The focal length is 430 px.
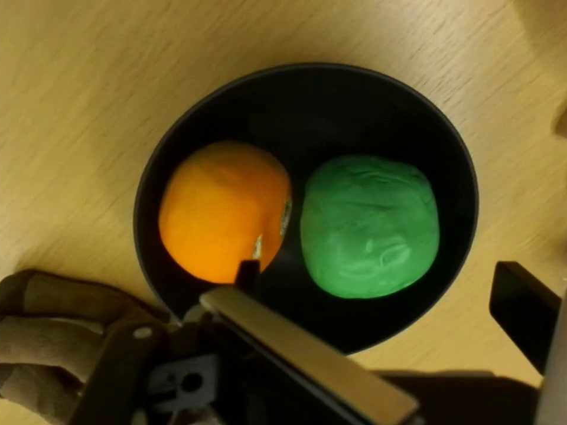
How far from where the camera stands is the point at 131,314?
11.58 inches

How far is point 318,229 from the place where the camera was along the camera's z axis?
222mm

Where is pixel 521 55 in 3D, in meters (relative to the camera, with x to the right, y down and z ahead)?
(0.136, -0.090, 0.245)

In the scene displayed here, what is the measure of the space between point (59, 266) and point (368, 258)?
208 mm

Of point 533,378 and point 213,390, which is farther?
point 533,378

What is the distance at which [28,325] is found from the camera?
264mm

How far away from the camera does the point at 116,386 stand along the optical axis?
8.6cm

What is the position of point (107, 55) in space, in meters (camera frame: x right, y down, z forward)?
(-0.092, -0.082, 0.230)

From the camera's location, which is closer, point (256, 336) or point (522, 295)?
point (256, 336)

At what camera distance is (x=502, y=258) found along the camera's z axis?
32.2 centimetres

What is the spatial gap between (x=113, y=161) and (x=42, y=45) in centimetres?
6.8

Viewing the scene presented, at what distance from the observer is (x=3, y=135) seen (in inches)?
9.71

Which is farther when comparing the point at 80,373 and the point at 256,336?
the point at 80,373

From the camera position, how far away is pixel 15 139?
0.248 meters

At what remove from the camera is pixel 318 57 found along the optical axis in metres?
0.238

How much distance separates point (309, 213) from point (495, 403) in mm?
152

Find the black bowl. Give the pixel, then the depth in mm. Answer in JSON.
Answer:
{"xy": [318, 105], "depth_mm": 241}

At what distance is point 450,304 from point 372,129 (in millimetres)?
172
